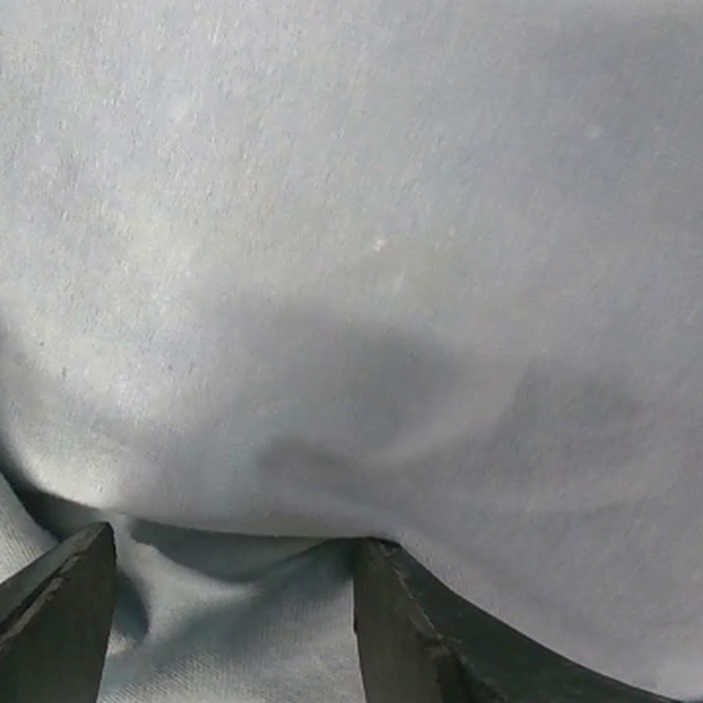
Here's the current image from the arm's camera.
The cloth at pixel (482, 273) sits 7 cm from the gripper's fingertips.
